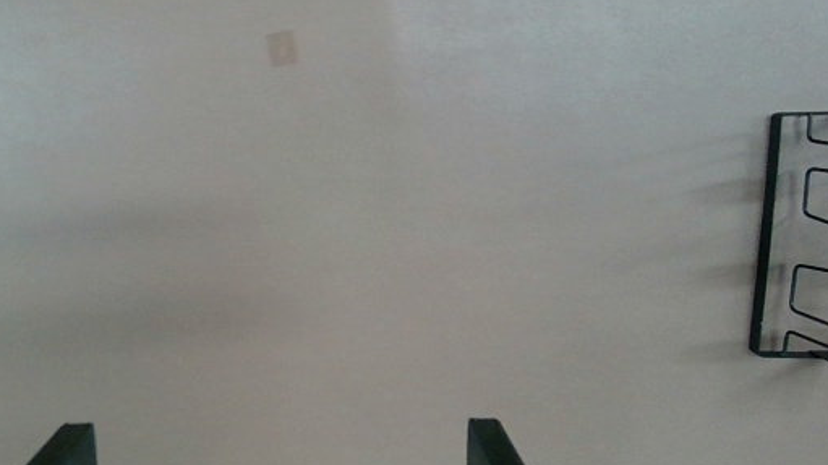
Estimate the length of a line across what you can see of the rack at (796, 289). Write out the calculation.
Actual span ≈ 22.8 cm
Edge pixels: (793, 112), (793, 357)
Span in pixels = 357 - 112 = 245 px
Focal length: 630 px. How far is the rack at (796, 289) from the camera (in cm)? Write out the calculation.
Depth = focal length * actual span / span in pixels = 630 * 22.8 / 245 = 58.6 cm
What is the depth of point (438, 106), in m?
0.565
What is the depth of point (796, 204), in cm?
56.5
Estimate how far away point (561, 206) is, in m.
0.574
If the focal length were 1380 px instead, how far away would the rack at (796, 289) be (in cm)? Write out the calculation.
Depth = focal length * actual span / span in pixels = 1380 * 22.8 / 245 = 128.4 cm
